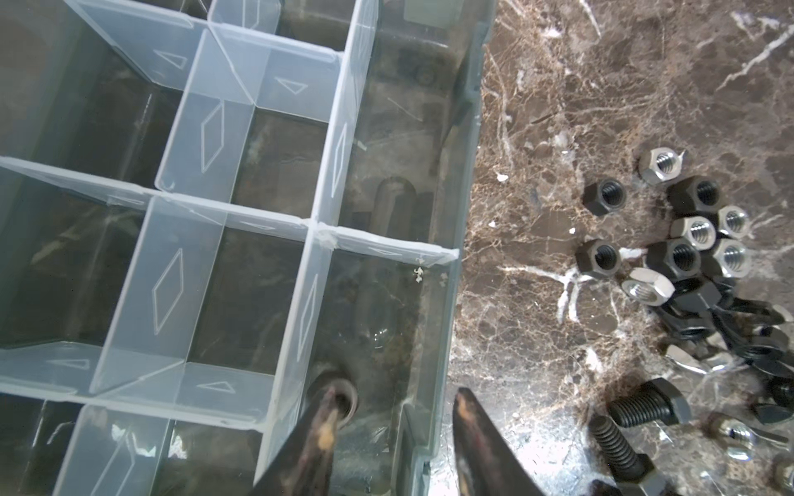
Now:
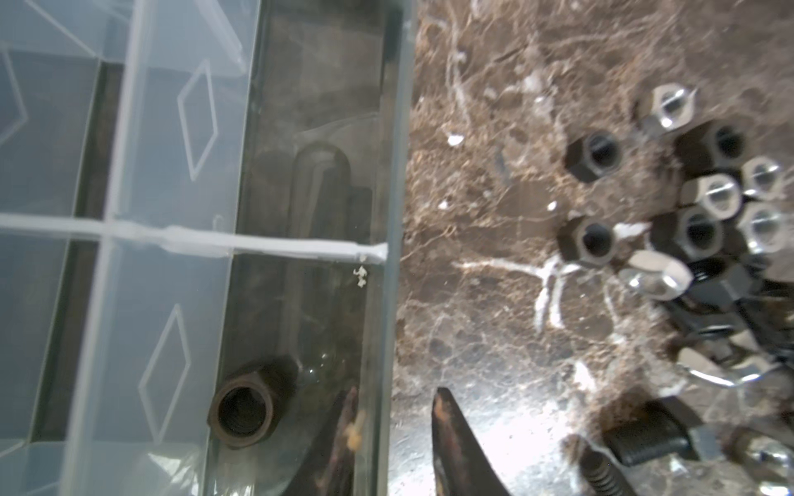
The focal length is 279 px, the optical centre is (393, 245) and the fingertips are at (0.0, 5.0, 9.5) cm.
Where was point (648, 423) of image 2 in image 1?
[641, 396]
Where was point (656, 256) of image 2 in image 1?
[649, 271]
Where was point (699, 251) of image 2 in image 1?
[682, 272]
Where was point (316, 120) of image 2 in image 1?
[404, 158]
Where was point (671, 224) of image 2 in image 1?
[662, 250]
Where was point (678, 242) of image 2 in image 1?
[666, 263]
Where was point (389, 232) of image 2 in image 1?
[456, 241]
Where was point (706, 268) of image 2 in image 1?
[688, 284]
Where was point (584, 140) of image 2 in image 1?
[598, 184]
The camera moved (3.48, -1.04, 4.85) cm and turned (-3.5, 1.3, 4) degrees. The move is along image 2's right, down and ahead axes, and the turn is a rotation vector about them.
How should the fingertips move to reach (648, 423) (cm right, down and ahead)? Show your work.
Match in image 1: (641, 396)
Lens distortion: small
Without the rotation = (641, 396) rotated by (3.5, -1.3, -4) degrees = (632, 356)
Shift in y = 356 - 423 = -67 px
Pixels from centre = 356 - 245 = 111 px
Depth = (focal length * move down - pixels from centre * move ahead) / shift = (279 * (-1.04) - 111 * 4.85) / (-67) = (-290.16 - 538.35) / (-67) = -828.51 / (-67) = 12.4 cm
Right of the camera ~ 11.4 cm
Down from the camera ~ 7.4 cm
From the fingertips = (right, down, depth) - fingertips = (11.4, 7.4, 12.4) - (0.0, 5.0, 9.5) = (11.4, 2.4, 2.9) cm
Between the fingers? no
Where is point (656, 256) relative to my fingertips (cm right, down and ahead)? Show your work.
Match in image 1: (649, 271)
Lens distortion: small, but non-square pixels can throw off triangulation
Depth ~ 12.2 cm
Right of the camera = (x - centre x) * depth / focal length = (656 - 393) * 12.2 / 279 = 11.5 cm
Down from the camera = (y - centre y) * depth / focal length = (256 - 245) * 12.2 / 279 = 0.5 cm
From the fingertips = (right, down, depth) - fingertips = (11.5, 0.5, 12.2) - (0.0, 5.0, 9.5) = (11.5, -4.5, 2.7) cm
Between the fingers? no
